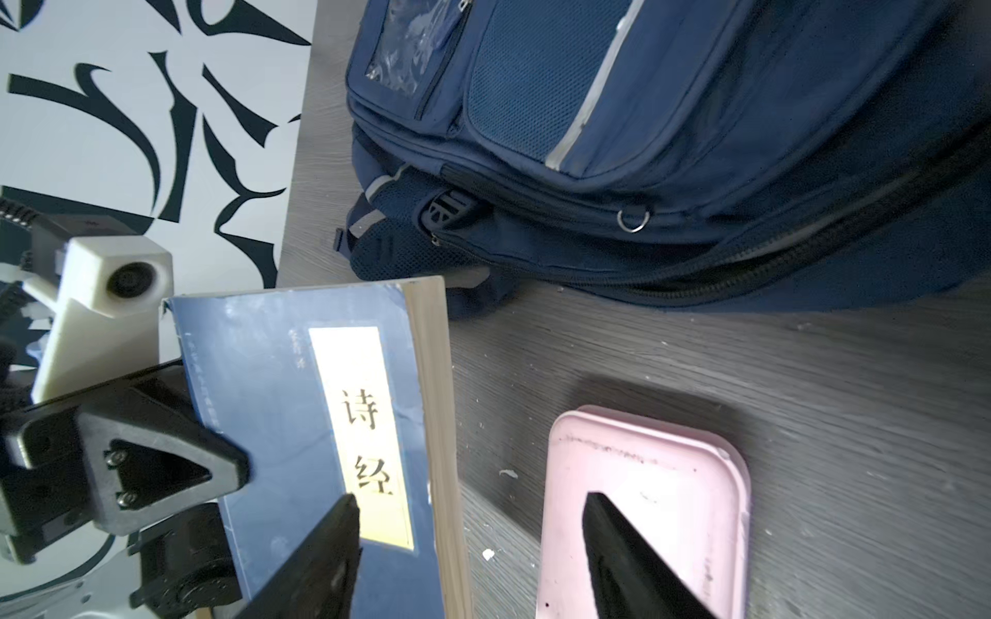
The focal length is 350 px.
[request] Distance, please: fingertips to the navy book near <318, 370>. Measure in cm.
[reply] 8.3 cm
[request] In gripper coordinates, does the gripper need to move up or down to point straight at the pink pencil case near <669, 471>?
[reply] down
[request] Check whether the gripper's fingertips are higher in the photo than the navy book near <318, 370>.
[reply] no
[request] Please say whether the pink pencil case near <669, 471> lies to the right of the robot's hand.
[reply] yes
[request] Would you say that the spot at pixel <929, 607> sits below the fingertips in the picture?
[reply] yes
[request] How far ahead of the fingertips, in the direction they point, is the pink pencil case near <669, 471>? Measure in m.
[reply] 0.048 m
